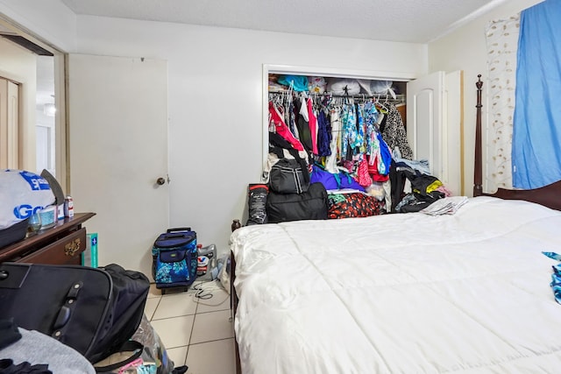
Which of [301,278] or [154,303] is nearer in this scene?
[301,278]

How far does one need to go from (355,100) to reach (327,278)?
9.06ft

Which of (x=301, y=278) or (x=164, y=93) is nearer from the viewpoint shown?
(x=301, y=278)

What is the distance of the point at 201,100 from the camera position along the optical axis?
2.66m

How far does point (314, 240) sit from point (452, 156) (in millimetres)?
2124

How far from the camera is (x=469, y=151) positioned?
103 inches

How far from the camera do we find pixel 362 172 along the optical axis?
121 inches

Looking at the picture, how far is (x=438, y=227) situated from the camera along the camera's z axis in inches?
66.4

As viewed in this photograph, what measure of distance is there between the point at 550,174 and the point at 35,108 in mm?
4149

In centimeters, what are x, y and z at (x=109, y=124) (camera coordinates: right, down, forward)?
(-147, -53, 242)

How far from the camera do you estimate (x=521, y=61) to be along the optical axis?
2.05 meters

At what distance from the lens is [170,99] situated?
103 inches

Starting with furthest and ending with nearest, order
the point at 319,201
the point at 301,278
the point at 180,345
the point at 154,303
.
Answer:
1. the point at 319,201
2. the point at 154,303
3. the point at 180,345
4. the point at 301,278

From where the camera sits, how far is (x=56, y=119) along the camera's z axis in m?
2.38

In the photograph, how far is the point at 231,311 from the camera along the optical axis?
1.84m

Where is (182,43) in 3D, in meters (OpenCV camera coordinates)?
(-0.90, -1.33, 2.61)

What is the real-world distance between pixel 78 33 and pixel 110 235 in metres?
1.76

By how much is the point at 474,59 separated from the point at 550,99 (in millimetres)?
838

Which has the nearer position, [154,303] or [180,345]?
[180,345]

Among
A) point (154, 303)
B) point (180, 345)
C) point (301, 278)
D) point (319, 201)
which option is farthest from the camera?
point (319, 201)

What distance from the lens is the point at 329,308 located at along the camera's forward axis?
2.48 feet

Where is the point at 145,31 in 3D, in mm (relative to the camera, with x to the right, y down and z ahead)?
(-1209, -1394, 2539)

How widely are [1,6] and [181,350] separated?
7.48 ft
